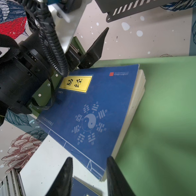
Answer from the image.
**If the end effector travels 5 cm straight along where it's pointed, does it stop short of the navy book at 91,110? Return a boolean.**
True

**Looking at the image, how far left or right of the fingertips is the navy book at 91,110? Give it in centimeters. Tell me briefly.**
From here, 0.4 cm to the right.

